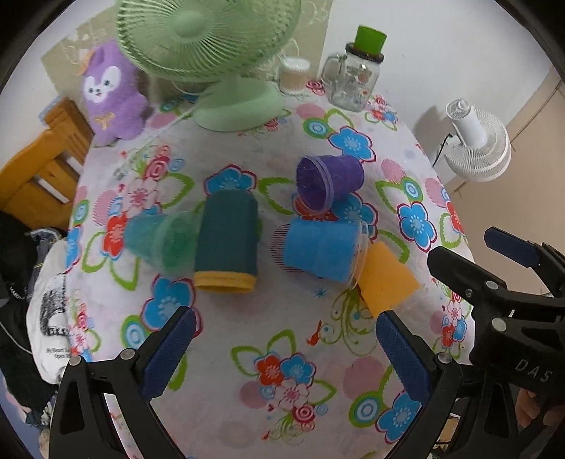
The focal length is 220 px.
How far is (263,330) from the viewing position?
0.235 metres

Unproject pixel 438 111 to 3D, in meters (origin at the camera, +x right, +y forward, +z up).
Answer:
(0.573, 0.532, 0.502)

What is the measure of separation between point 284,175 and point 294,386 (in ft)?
0.917

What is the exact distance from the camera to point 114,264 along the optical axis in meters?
0.239

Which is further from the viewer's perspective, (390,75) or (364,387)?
(390,75)

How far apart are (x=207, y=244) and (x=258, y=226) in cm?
8.2

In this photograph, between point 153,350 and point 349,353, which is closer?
point 153,350

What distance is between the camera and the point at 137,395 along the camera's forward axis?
0.152ft

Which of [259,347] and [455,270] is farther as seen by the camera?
[259,347]

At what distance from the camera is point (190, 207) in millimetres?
275

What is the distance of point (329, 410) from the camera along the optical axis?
20.8 cm

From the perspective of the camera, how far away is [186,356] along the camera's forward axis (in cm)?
21.6

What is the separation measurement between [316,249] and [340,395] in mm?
185

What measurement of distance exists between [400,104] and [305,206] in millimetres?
572

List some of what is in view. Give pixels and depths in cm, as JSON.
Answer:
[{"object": "green cup", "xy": [158, 243], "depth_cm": 18.4}, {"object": "flowered tablecloth", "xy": [289, 324], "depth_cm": 24.0}, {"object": "orange cup", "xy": [385, 279], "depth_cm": 21.1}, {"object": "blue cup", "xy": [321, 250], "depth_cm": 21.1}, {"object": "purple cup", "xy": [328, 184], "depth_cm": 22.3}]

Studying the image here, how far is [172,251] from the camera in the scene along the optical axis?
20.1 centimetres

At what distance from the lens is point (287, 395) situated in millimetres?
212

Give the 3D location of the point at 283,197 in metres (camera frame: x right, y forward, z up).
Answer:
(-0.002, 0.289, 0.067)
